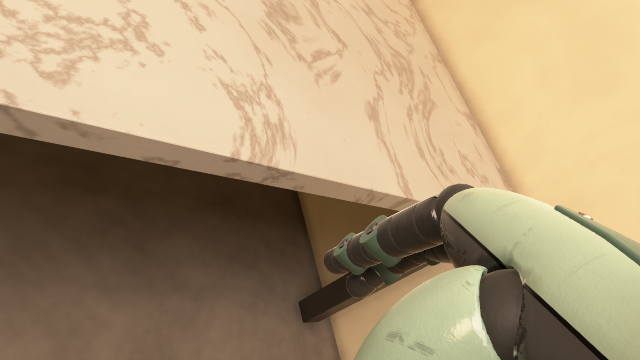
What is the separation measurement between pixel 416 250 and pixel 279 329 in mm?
1270

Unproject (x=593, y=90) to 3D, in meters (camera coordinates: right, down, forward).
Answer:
(0.628, -0.206, 0.994)

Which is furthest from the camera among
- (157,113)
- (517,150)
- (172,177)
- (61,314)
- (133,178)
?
(172,177)

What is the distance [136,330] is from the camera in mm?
1047

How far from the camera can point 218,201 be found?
1.43 metres

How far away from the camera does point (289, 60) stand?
694 millimetres

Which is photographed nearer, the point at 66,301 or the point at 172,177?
the point at 66,301

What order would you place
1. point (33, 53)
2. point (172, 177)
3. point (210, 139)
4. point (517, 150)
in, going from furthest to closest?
point (172, 177), point (517, 150), point (210, 139), point (33, 53)

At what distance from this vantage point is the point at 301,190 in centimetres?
59.8

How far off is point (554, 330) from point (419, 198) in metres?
0.69

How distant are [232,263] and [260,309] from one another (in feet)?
0.54

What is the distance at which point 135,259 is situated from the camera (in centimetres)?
114.0

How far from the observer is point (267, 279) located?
4.567 feet

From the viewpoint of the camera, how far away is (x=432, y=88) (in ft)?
3.62

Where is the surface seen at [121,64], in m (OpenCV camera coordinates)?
(-0.208, -0.121, 0.454)

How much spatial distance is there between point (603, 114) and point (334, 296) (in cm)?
84.5

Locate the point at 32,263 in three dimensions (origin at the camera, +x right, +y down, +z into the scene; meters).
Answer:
(-0.649, 0.188, 0.977)

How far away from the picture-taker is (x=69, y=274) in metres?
1.01

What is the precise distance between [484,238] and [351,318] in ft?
4.58

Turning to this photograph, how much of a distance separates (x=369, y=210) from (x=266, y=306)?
0.45 m

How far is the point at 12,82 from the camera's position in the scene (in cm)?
36.4

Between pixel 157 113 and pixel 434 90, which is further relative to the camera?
pixel 434 90
